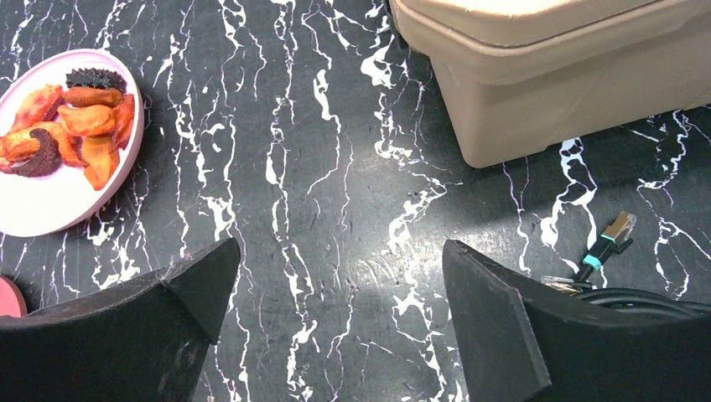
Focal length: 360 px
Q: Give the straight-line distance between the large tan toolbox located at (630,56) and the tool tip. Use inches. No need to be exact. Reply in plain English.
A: The distance separating the large tan toolbox from the fingertips is 6 inches.
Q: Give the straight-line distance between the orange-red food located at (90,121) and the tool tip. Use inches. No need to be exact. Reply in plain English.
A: The distance separating the orange-red food located at (90,121) from the fingertips is 13 inches.
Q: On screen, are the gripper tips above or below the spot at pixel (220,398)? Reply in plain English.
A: In the picture, the gripper tips are above the spot at pixel (220,398).
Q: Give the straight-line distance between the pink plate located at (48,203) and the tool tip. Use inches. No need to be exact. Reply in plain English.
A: The distance separating the pink plate located at (48,203) from the fingertips is 15 inches.
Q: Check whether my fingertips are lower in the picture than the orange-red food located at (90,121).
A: Yes.
